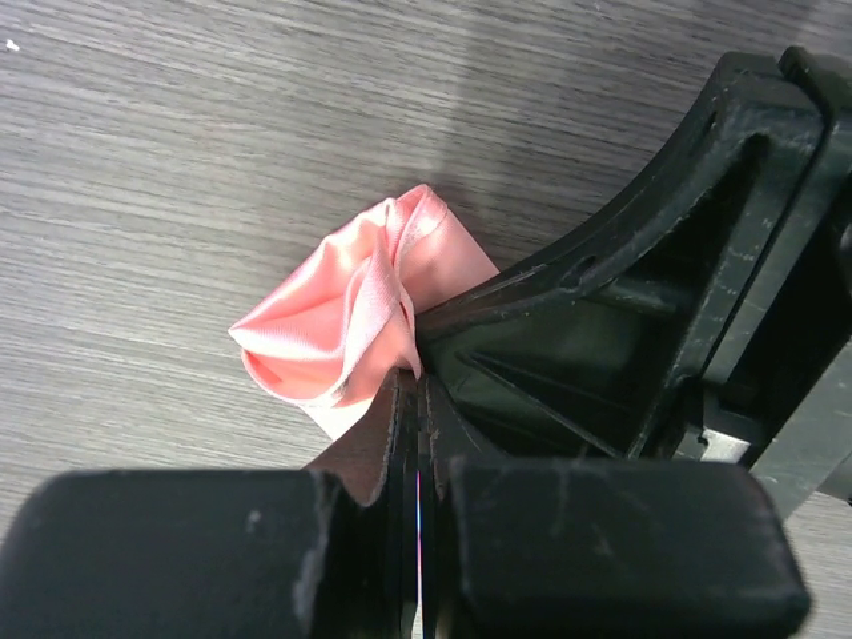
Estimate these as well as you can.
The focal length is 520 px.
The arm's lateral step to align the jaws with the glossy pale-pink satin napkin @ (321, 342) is 0.027 m left.
